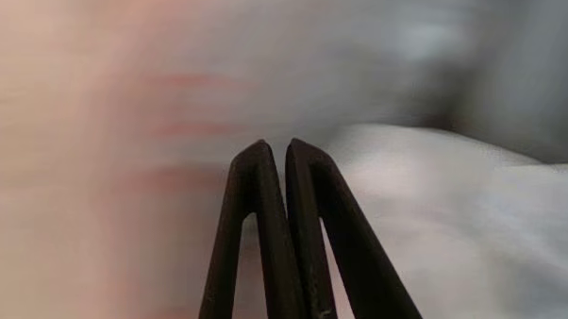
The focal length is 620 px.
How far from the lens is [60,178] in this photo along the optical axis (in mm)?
437

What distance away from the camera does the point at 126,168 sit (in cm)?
44.5

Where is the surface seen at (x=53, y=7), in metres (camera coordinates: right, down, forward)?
(-0.163, -0.108, 0.427)

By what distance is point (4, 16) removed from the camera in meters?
0.42

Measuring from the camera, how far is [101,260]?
44.2 cm

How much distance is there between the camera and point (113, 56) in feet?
1.44

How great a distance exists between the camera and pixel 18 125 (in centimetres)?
42.8

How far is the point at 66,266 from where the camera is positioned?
43.6cm

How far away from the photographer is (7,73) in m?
0.42

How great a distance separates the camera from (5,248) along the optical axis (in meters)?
0.43
